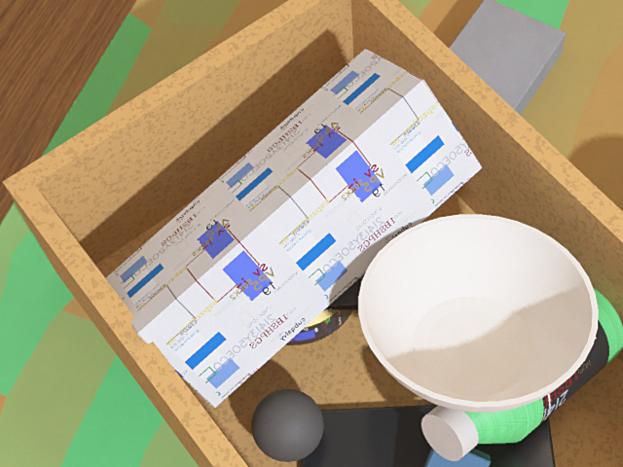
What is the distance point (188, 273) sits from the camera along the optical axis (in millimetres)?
601

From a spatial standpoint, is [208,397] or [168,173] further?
[168,173]

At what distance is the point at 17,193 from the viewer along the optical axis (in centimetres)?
64.3

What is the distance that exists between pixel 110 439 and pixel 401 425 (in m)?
0.181

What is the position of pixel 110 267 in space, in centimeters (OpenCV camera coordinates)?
(-13.5, 2.3, 75.0)

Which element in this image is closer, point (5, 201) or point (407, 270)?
point (407, 270)

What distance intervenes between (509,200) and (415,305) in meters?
0.109

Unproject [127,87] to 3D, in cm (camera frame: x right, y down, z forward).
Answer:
(-13.6, -10.8, 82.3)

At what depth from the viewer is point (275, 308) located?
618mm

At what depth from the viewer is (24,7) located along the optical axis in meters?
1.794

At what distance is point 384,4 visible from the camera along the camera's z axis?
692mm

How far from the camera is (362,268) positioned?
2.071ft

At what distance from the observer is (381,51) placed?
72.5cm

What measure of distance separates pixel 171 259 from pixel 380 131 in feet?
0.444

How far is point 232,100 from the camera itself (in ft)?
2.340

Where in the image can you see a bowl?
(478, 312)

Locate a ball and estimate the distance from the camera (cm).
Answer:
[287, 425], 64.0 cm

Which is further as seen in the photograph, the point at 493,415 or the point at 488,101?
the point at 488,101

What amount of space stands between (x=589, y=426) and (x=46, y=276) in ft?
1.201
